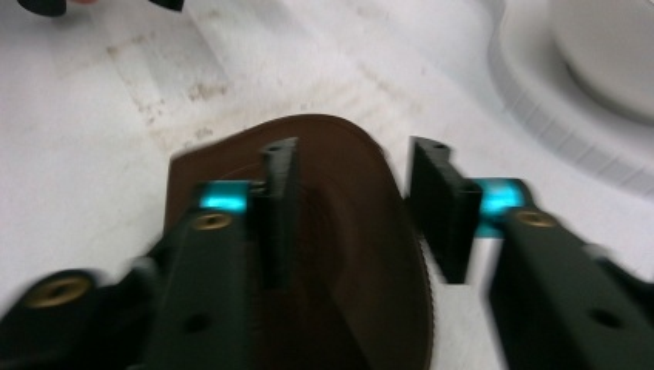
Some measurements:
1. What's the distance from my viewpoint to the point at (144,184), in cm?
The camera is 15.5 cm from the point at (144,184).
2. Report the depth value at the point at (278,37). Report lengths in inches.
It's about 8.4 in away.
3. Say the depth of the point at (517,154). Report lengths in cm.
Approximately 16.4 cm.
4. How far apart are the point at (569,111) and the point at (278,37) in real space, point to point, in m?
Somewhere around 0.168 m.
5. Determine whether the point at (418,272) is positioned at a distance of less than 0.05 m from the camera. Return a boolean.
false
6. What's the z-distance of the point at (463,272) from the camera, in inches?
The point at (463,272) sits about 3.4 in away.
